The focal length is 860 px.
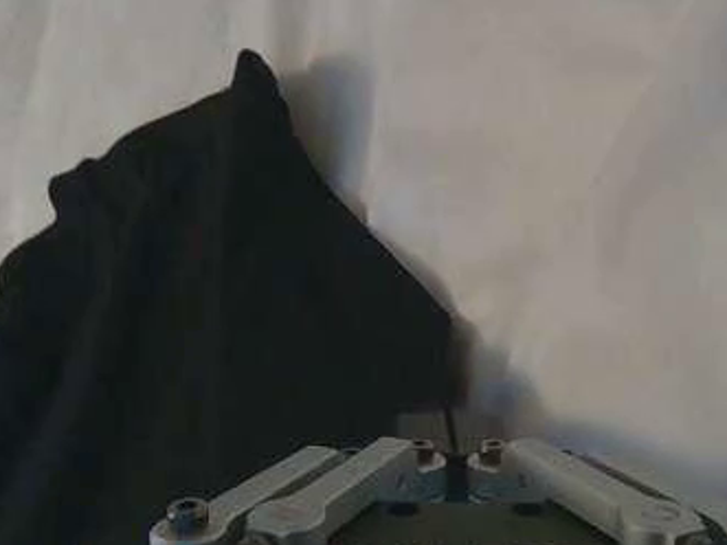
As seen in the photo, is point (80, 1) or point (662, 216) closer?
point (662, 216)

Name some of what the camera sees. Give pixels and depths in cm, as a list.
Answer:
- black fabric [152,357]: 35.1 cm

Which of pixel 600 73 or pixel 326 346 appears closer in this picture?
pixel 600 73

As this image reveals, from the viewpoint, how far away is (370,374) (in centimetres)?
25.9

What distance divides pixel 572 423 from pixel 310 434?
0.092 m

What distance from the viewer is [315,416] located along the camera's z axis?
267mm

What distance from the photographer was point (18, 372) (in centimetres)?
42.5

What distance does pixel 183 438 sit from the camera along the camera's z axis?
311 millimetres

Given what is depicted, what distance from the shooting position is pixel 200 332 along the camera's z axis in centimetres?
32.7

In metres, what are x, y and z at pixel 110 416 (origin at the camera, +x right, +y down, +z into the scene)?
(-0.103, 0.058, 0.358)

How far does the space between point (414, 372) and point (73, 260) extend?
0.783 ft

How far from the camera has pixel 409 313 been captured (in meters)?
0.257

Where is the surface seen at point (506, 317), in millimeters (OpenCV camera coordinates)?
(38, 12, 229)

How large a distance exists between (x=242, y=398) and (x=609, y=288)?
0.137 m

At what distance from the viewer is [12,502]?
0.393m

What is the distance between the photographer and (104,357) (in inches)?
14.71

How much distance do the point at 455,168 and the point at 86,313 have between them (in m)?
0.213

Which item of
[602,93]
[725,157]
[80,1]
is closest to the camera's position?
[725,157]
